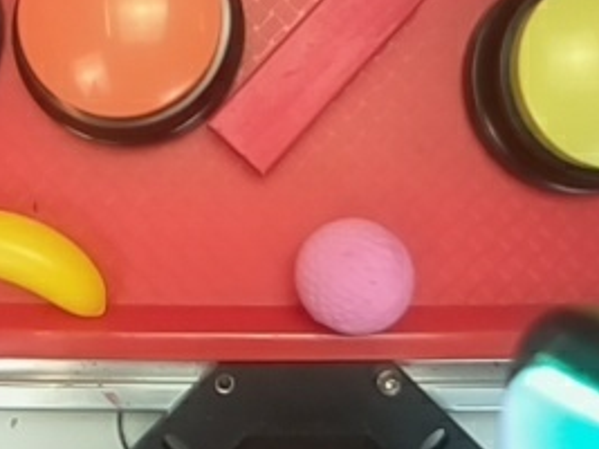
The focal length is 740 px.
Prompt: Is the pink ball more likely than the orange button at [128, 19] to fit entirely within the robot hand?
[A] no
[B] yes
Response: B

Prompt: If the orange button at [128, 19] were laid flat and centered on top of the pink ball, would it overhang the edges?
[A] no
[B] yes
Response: B

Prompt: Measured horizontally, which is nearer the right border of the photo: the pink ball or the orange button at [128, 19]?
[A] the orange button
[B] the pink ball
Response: B

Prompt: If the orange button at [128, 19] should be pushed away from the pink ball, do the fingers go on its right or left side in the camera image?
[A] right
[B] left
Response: A

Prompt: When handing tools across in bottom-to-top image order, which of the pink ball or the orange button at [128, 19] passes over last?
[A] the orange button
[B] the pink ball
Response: A

